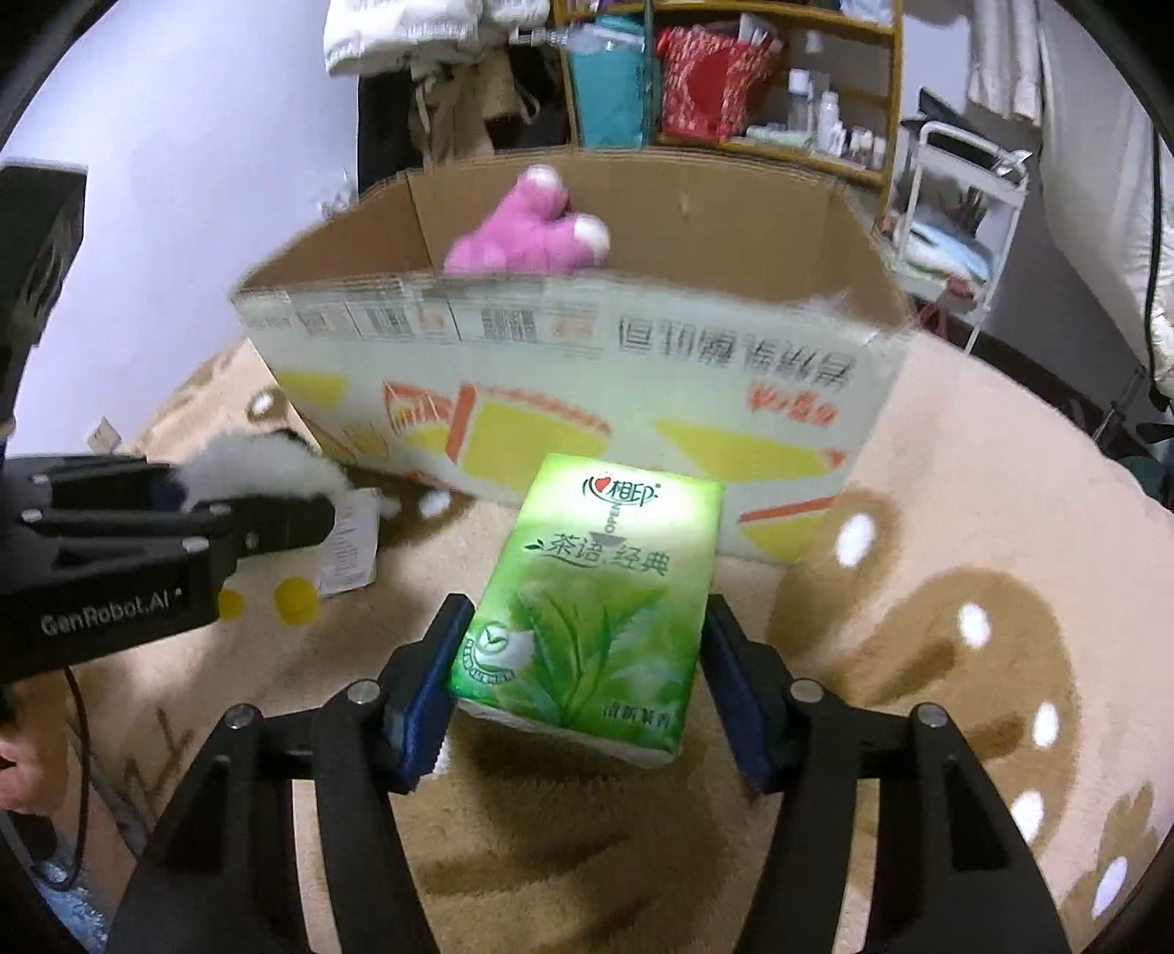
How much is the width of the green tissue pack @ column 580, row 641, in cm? 5.2 centimeters
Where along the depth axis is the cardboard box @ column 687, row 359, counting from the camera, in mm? 104 millimeters
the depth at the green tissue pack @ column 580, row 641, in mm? 99 millimeters
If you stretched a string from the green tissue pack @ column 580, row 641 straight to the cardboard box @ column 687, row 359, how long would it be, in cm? 7.1 centimeters
